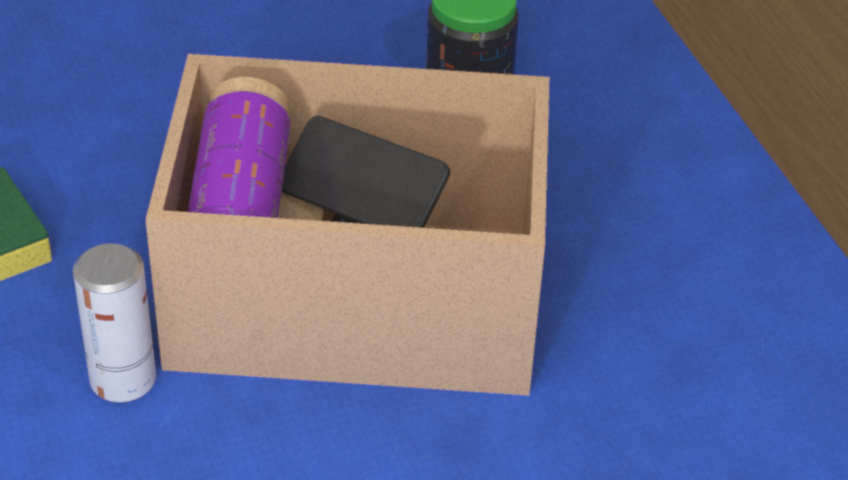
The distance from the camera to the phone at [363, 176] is 4.7 feet.
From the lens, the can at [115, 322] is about 4.6 feet away.
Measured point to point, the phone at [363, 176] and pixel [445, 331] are 0.5 feet apart.
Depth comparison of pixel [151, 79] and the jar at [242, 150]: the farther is pixel [151, 79].
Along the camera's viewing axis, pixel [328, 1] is 6.1 feet out.
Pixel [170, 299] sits 4.7 feet from the camera.
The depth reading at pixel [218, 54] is 5.8 feet.
